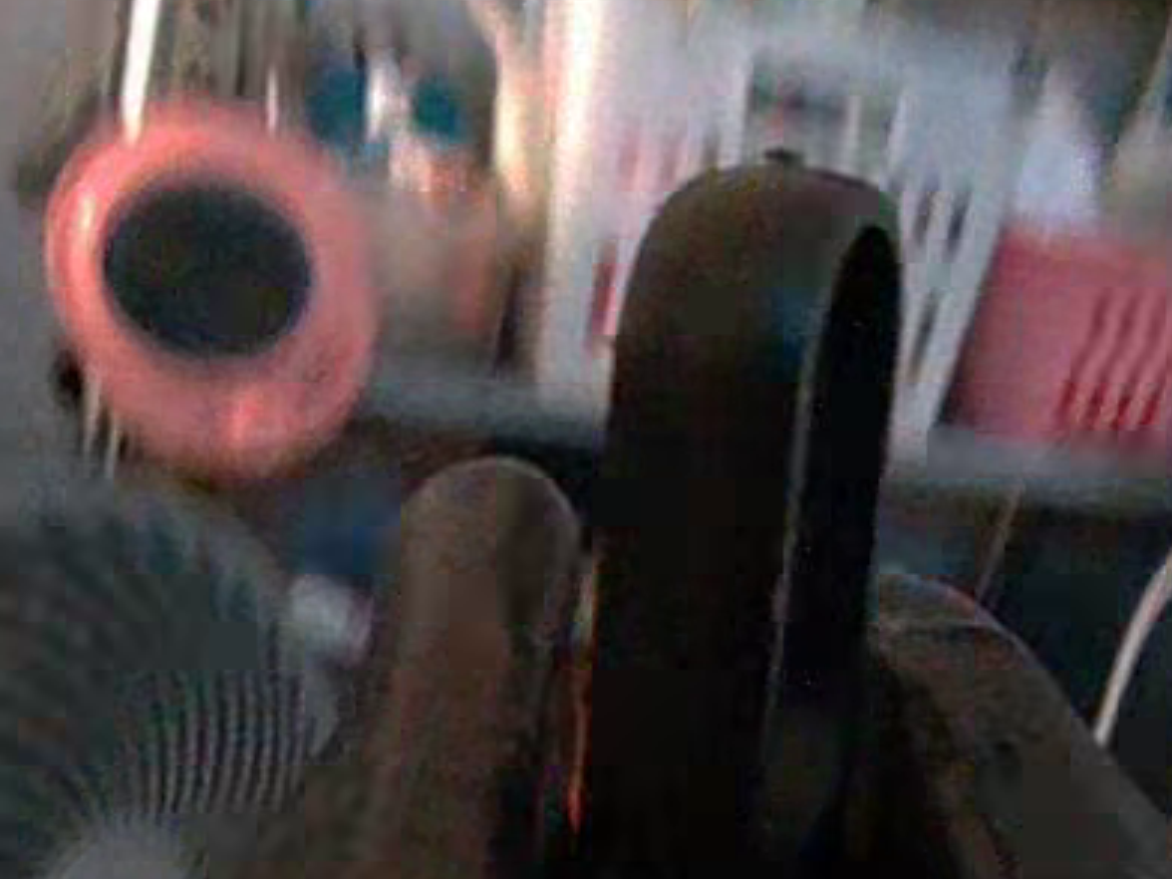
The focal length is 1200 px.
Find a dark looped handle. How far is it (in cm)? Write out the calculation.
Position in the image: (748, 435)
Opposite edges: (699, 863), (778, 164)
Span in pixels = √((778 - 699)² + (863 - 164)²) = 703 px
True span ≈ 4.0 cm
Distance = focal length × true span / span in pixels = 1200 × 4.0 / 703 = 6.8 cm
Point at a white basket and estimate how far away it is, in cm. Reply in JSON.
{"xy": [668, 94], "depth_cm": 52.4}
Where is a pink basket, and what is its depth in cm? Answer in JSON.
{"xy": [1107, 345], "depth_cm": 67.6}
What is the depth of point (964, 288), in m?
0.604
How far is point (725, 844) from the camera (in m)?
0.064
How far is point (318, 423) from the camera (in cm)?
53.5
